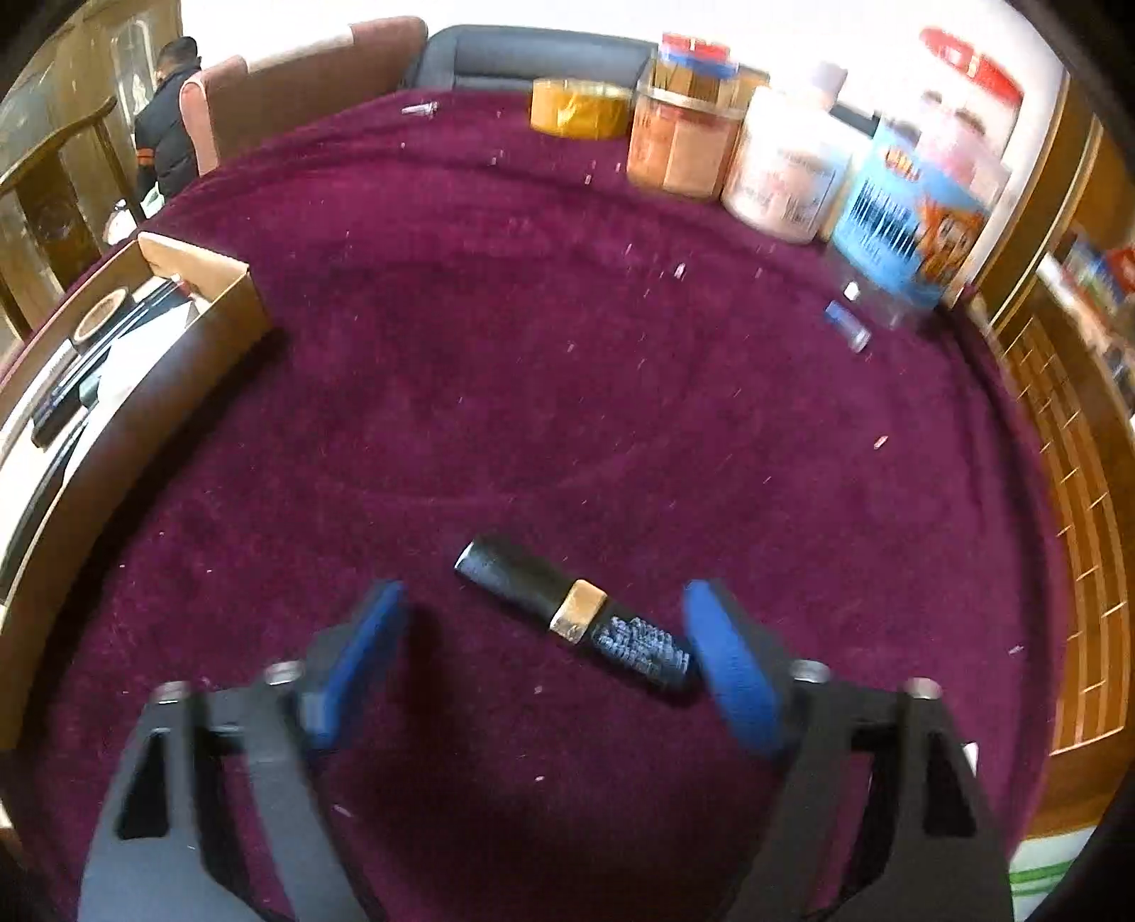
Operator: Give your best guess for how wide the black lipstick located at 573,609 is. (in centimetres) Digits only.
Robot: 1.7
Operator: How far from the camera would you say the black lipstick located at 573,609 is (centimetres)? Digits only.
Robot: 11.0
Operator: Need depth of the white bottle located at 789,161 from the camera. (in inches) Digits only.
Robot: 8.4
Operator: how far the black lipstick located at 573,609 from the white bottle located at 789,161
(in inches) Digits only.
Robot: 12.3
